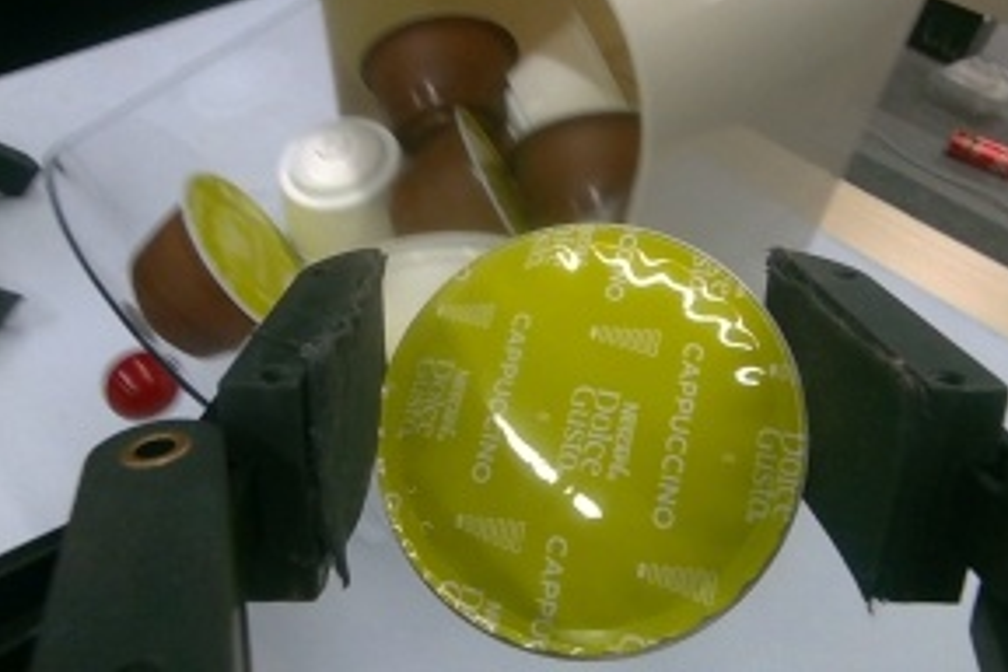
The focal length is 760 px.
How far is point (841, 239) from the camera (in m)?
0.420
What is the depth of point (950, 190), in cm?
145.9
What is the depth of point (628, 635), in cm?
8.0
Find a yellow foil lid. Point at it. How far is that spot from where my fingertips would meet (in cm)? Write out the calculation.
Where the fingertips would meet: pixel (562, 296), depth ≈ 11.2 cm
Yellow foil lid: pixel (593, 425), depth ≈ 8.7 cm
Ahead = object depth - fingertip depth = 8.7 - 11.2 = -2.5 cm
Right of the fingertips ≈ 0.1 cm
Down from the fingertips ≈ 1.3 cm
Total distance = √(ahead² + right² + down²) = √((-2.5)² + 0.1² + 1.3²) = 2.8 cm
